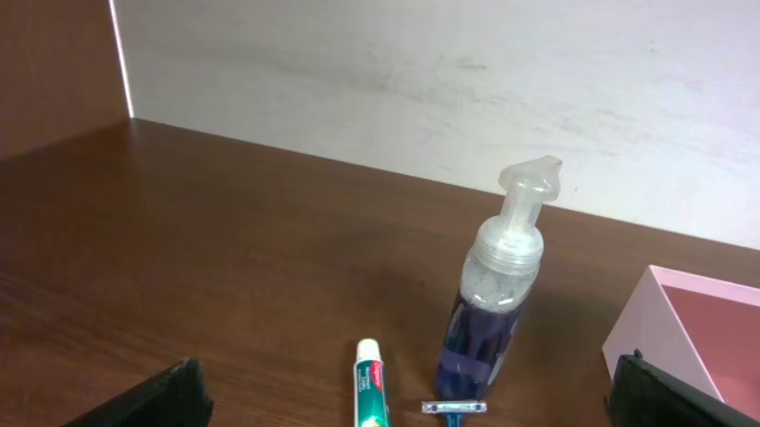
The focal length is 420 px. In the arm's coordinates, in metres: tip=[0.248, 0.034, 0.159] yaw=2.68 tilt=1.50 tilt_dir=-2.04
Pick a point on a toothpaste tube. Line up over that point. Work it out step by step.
Toothpaste tube: pixel (373, 426)
Where the gripper would land: below the picture
Error right in the picture ≈ 0.001 m
Error up in the picture ≈ 0.093 m
Picture right, in the arm's axes = (cos(yaw), sin(yaw)) = (cos(2.68), sin(2.68)) = (-0.895, 0.445)
Picture up, in the arm's axes = (-sin(yaw), cos(yaw)) = (-0.445, -0.895)
Move = error right · picture right + error up · picture up = 0.001 · (-0.895, 0.445) + 0.093 · (-0.445, -0.895) = (-0.042, -0.083) m
Goal = tip + move = (0.248, 0.034) + (-0.042, -0.083) = (0.206, -0.049) m
Distance to move = √((-0.042)² + (-0.083)²) = 0.093 m
Lined up before moving (within 0.02 m)? 0.093 ≥ 0.02, so no
